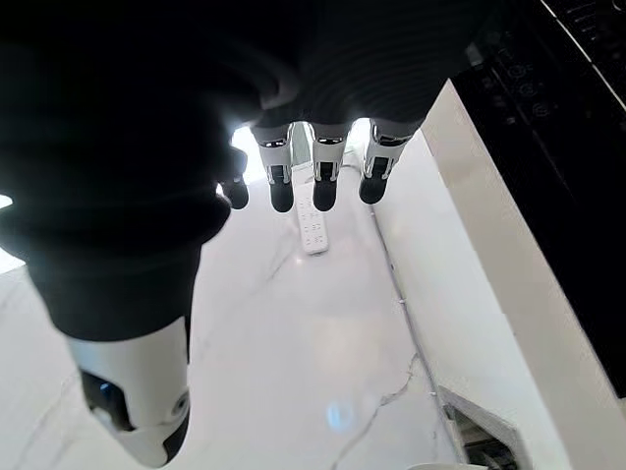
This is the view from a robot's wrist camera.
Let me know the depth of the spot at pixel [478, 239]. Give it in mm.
259 millimeters
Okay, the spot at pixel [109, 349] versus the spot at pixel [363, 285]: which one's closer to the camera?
the spot at pixel [109, 349]
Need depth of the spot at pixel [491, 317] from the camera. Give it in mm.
262 millimeters
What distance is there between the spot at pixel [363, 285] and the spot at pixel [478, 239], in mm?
433 millimeters
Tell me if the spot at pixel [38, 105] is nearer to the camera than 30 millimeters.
no
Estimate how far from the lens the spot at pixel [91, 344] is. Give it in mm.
58 millimeters
